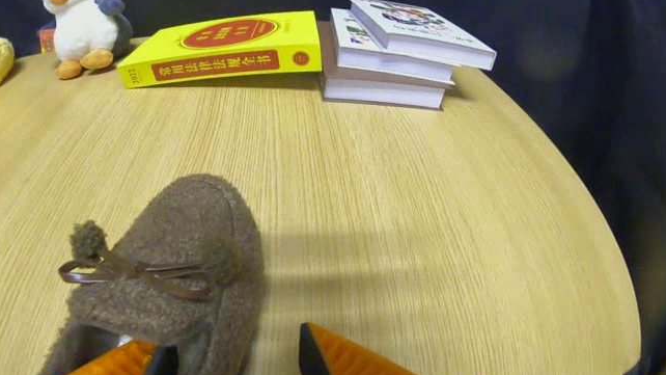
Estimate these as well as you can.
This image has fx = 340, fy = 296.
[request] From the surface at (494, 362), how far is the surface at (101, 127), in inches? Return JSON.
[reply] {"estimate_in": 17.9}
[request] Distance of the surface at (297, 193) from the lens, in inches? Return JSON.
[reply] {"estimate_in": 11.1}
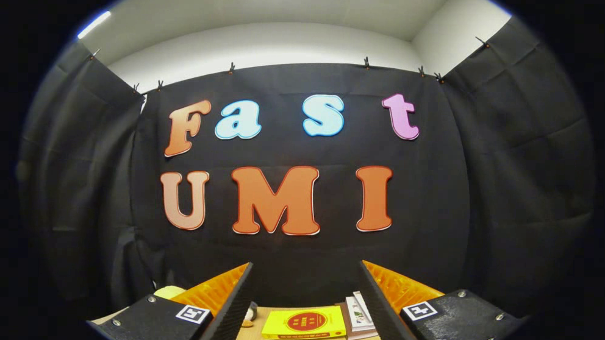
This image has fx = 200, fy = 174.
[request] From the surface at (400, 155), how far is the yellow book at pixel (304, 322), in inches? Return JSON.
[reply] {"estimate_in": 34.0}
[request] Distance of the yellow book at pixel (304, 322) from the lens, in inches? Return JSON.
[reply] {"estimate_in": 17.9}
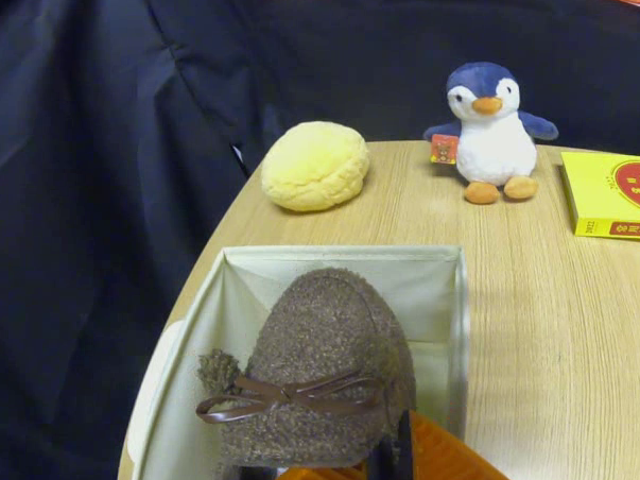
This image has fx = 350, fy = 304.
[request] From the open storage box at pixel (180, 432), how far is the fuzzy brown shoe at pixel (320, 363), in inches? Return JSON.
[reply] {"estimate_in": 6.6}
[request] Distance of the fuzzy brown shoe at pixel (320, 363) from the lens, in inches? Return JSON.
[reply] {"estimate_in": 5.2}
